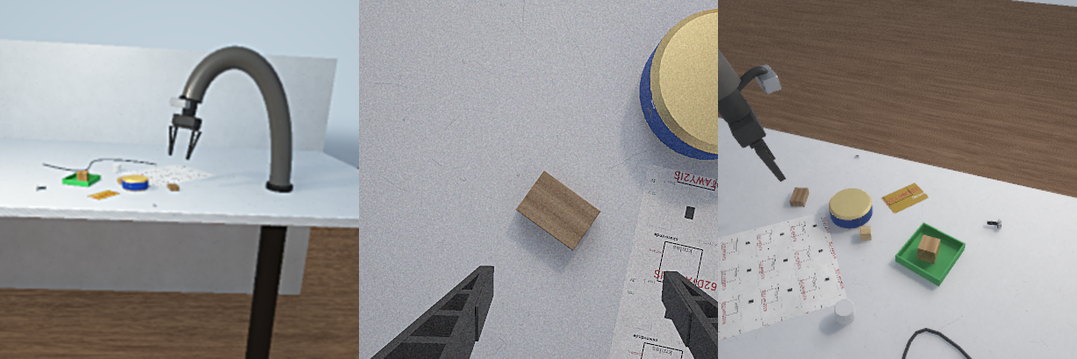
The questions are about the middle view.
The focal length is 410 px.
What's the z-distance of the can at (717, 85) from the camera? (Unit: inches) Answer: 8.9 in
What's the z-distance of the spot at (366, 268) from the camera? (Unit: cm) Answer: 25.6 cm
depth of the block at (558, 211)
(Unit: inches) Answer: 9.5 in
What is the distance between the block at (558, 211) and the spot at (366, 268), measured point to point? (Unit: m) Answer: 0.122 m
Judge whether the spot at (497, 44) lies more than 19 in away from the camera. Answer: no
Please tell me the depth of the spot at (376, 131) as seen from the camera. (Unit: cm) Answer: 26.2 cm
